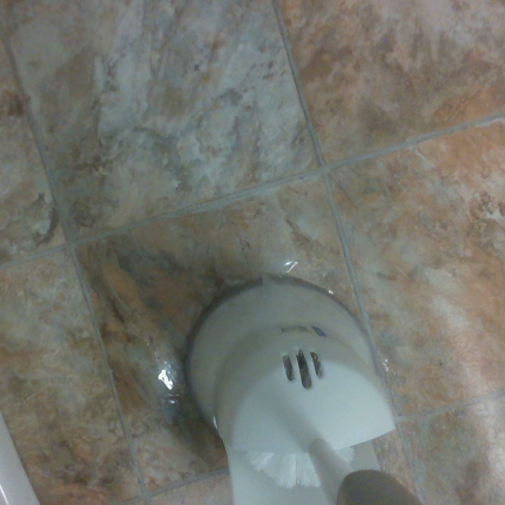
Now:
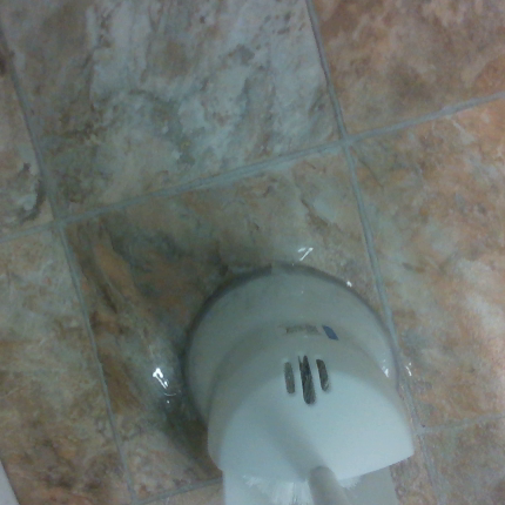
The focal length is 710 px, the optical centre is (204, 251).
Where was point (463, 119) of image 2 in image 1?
[424, 149]
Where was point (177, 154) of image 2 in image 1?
[176, 182]
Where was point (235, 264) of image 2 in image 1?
[229, 278]
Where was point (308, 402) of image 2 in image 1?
[305, 386]
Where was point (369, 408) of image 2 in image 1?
[355, 390]
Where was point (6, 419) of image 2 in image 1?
[25, 423]
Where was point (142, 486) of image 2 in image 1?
[151, 479]
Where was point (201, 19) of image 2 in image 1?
[195, 67]
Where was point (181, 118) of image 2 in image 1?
[179, 151]
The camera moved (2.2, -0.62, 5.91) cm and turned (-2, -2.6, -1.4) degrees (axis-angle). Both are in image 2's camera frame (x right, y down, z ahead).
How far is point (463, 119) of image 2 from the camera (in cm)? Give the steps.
Match in image 1: (424, 149)
Lens distortion: small
With the camera's turn undone = (424, 149) rotated by (2, 2.6, 1.4) degrees = (464, 128)
Parallax in y = 128 - 119 = 9 px, too small to triangulate
Estimated depth ≈ 44.3 cm
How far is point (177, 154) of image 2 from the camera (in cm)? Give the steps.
Match in image 1: (176, 182)
Lens distortion: small
With the camera's turn undone = (176, 182) rotated by (2, 2.6, 1.4) degrees = (210, 157)
Parallax in x = 210 - 177 = 33 px
Pixels from centre = 210 - 204 = 6 px
Depth = (focal length · move right - pixels from centre · move ahead) / parallax = (710 · 2.2 - 6 · 5.91) / 33 = (1562 - 35.46) / 33 = 1526.54 / 33 = 46.3 cm
